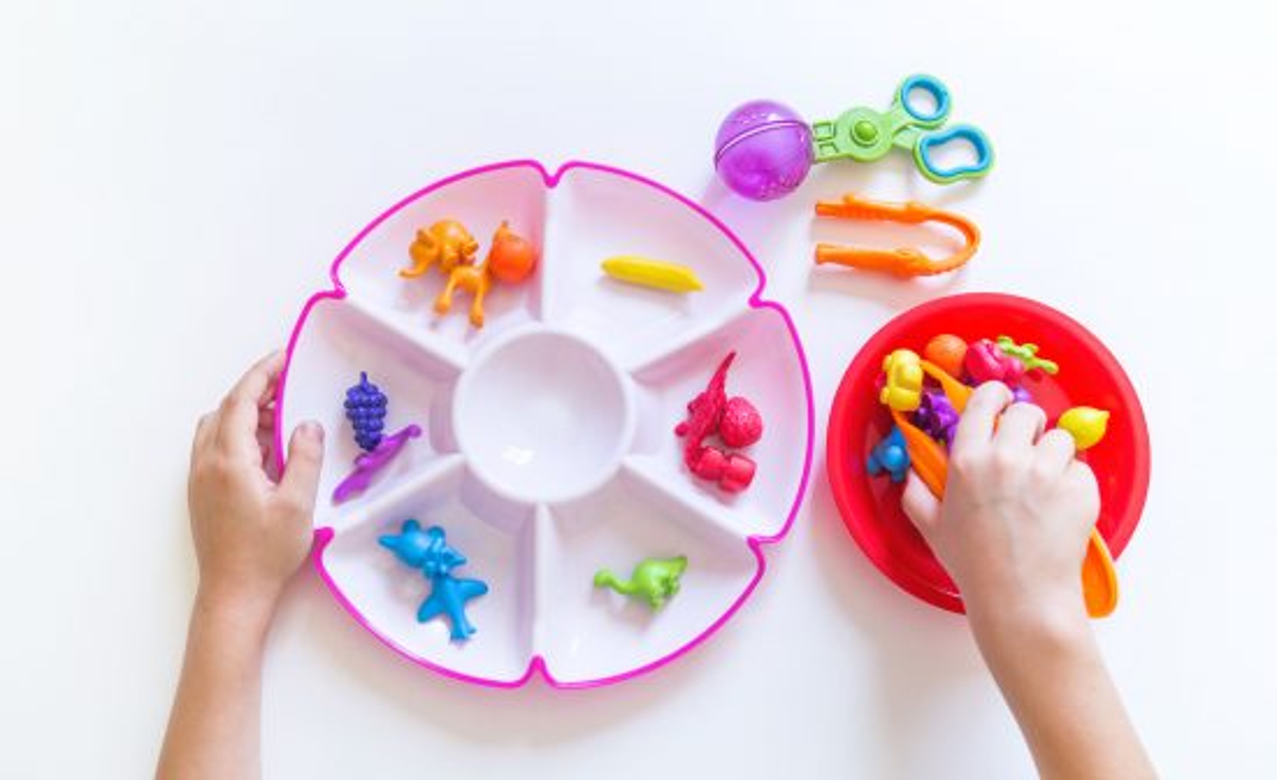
the red plastic bowl, width
In centimeters, please.

15.8

length the orange plastic tongs at 939,477 please
In centimeters, please.

14.2

what is distance between the orange plastic tongs at 939,477 and the red plastic bowl at 1048,393
In centimeters, please.

8.5

